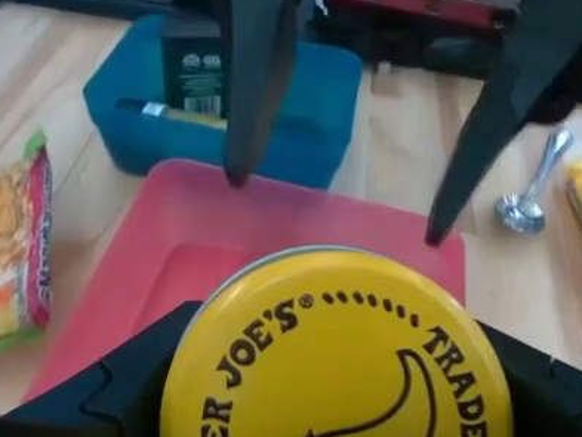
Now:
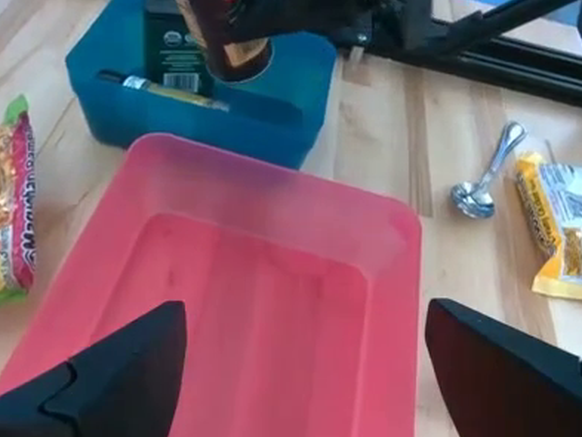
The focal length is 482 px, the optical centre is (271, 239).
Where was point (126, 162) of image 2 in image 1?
[144, 190]
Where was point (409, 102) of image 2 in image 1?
[444, 112]
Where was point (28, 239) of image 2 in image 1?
[44, 276]
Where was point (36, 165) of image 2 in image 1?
[54, 198]
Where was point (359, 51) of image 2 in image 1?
[387, 62]
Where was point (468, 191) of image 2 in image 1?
[514, 204]
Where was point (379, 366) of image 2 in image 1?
hidden
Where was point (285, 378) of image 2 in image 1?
hidden
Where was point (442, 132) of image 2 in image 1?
hidden
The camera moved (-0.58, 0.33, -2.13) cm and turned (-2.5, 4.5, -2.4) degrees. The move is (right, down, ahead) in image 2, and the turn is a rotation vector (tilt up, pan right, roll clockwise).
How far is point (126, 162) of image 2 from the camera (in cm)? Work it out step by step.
In image 1: (144, 190)
Lens distortion: small
Without the rotation = (144, 190) rotated by (2.5, -4.5, 2.4) degrees = (104, 161)
Shift in x = 104 - 126 = -22 px
Pixels from centre = 104 - 271 = -167 px
Depth = (focal length * move right - pixels from centre * move ahead) / shift = (482 * (-0.58) - (-167) * (-2.13)) / (-22) = (-279.56 - 355.71) / (-22) = -635.27 / (-22) = 28.9 cm
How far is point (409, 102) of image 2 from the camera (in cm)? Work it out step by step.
In image 1: (444, 112)
Lens distortion: small
Without the rotation = (444, 112) rotated by (2.5, -4.5, 2.4) degrees = (410, 99)
Shift in y = 99 - 102 = -3 px, too small to triangulate
Estimated depth ~ 48.7 cm
